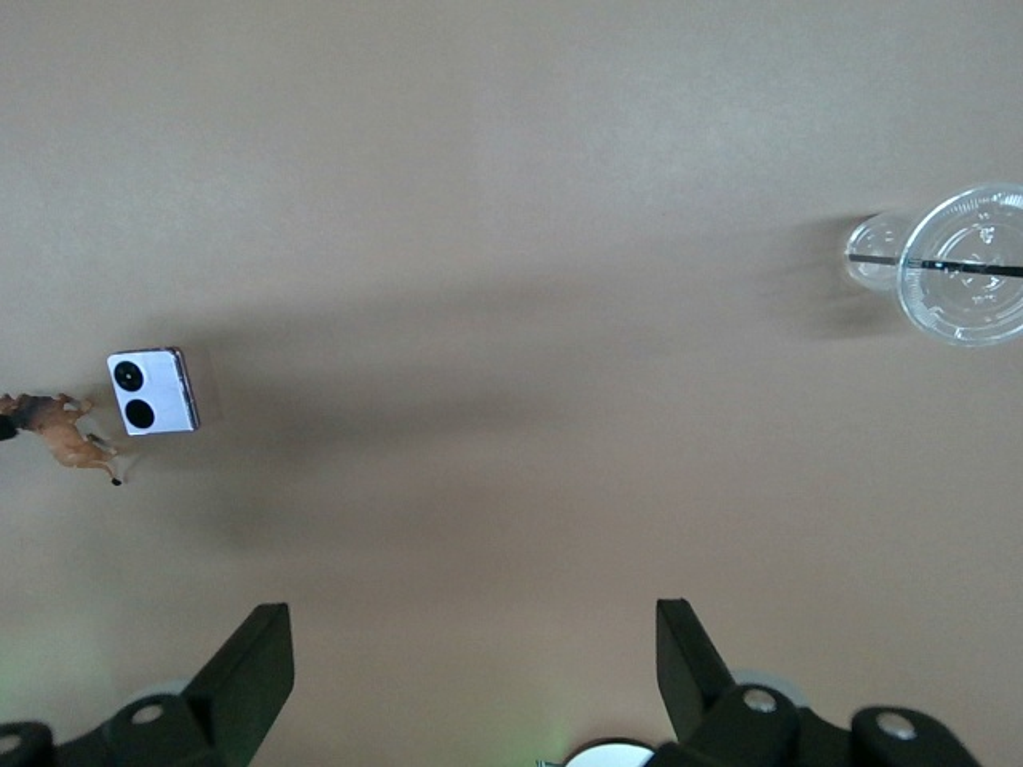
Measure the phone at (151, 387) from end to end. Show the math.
Physical span ~ 8.6 cm
Edges: (142, 350), (164, 434)
Span in pixels = sqrt((164 - 142)**2 + (434 - 350)**2) = 87 px
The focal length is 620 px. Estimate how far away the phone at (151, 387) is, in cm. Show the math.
Depth = focal length * physical span / span in pixels = 620 * 8.6 / 87 = 61.3 cm
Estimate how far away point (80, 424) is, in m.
0.65
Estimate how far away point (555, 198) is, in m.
0.53
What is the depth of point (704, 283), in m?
0.53
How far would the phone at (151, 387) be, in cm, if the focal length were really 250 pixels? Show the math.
Depth = focal length * physical span / span in pixels = 250 * 8.6 / 87 = 24.7 cm
